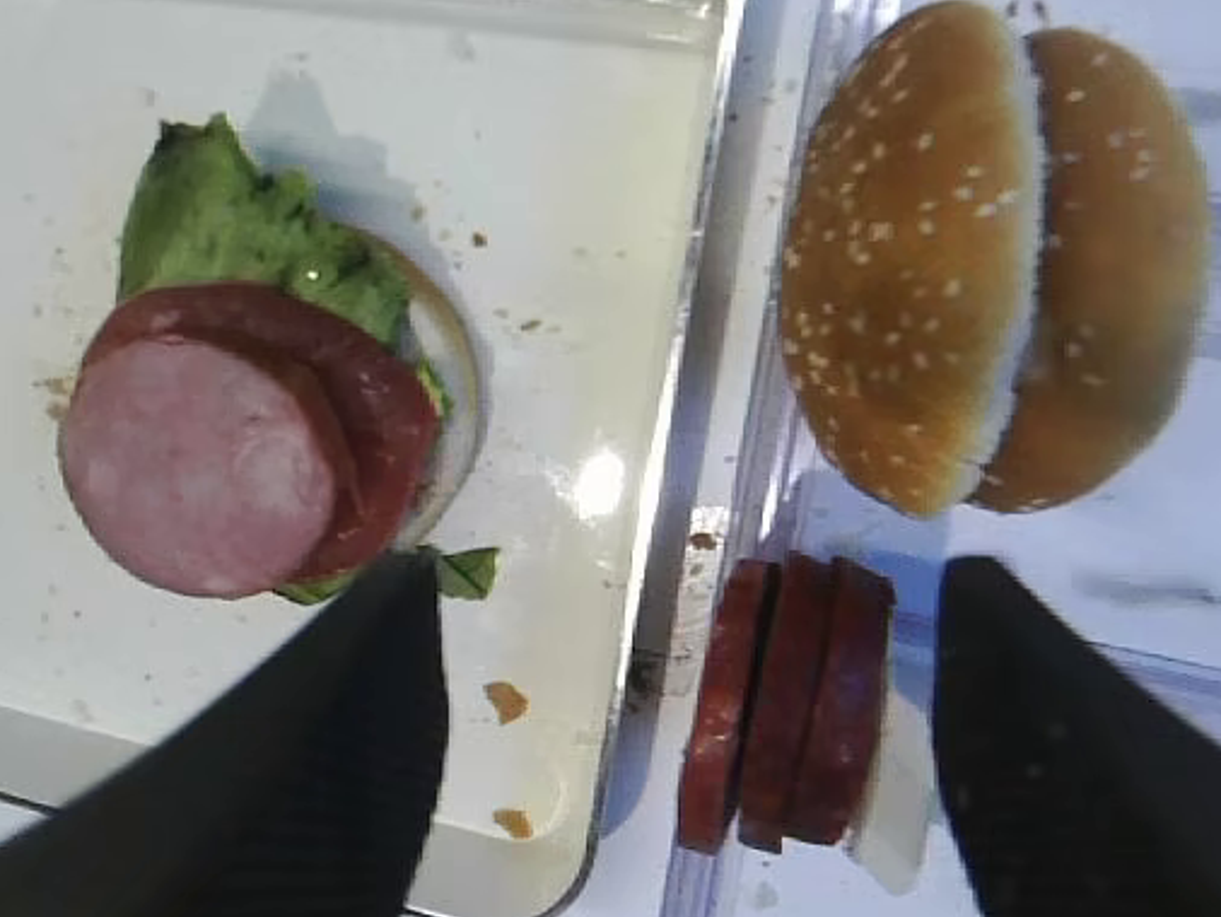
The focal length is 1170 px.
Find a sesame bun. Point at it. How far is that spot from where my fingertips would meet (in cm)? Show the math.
Where the fingertips would meet: pixel (690, 646), depth ≈ 11.9 cm
Sesame bun: pixel (913, 230), depth ≈ 18.9 cm
Forward = object depth - fingertip depth = 18.9 - 11.9 = 7.0 cm
Right of the fingertips ≈ 3.6 cm
Down from the fingertips ≈ -4.8 cm
Distance = √(forward² + right² + down²) = √(7.0² + 3.6² + (-4.8)²) = 9.2 cm
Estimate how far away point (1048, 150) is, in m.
0.197
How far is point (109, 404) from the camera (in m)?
0.264
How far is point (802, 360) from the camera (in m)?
0.219
